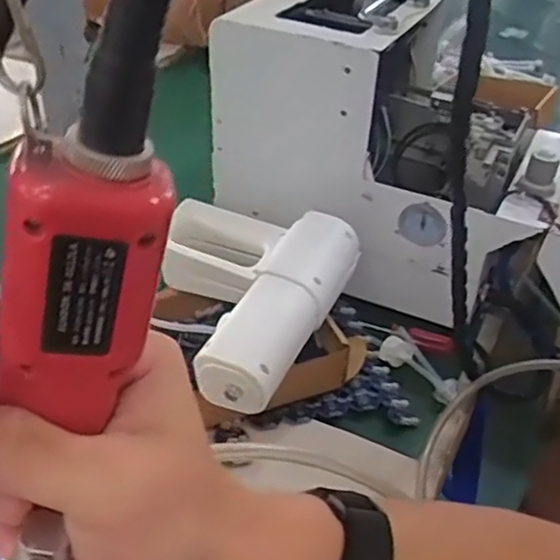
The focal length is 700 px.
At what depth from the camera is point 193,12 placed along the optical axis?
1.300 metres

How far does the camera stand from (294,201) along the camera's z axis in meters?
0.727

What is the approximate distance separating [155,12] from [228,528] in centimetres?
16.0

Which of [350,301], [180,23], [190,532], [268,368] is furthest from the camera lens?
[180,23]

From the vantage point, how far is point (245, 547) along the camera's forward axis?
23.7cm

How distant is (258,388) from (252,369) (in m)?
0.015

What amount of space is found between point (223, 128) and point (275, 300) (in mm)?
223

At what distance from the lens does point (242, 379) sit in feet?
1.705

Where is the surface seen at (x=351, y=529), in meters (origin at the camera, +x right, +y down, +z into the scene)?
(0.029, 0.101, 0.277)

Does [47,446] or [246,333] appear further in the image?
[246,333]

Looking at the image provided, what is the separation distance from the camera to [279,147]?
698 mm

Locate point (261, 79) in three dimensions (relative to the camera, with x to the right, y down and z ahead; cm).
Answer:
(-1.7, -18.8, 66.3)

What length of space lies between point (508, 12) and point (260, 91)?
1.349m

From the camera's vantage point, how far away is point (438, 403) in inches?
25.24

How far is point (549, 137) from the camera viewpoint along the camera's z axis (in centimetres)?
78.8

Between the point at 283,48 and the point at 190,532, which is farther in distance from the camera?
the point at 283,48

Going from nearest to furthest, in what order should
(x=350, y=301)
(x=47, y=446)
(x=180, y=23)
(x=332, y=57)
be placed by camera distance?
(x=47, y=446) → (x=332, y=57) → (x=350, y=301) → (x=180, y=23)

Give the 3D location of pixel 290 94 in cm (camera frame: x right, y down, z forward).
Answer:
(1.0, -17.3, 66.0)

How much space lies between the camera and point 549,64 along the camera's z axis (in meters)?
1.460

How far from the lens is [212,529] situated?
0.225 meters

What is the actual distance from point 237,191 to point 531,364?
1.137ft

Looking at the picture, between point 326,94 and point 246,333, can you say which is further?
point 326,94

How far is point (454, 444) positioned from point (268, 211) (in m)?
0.305
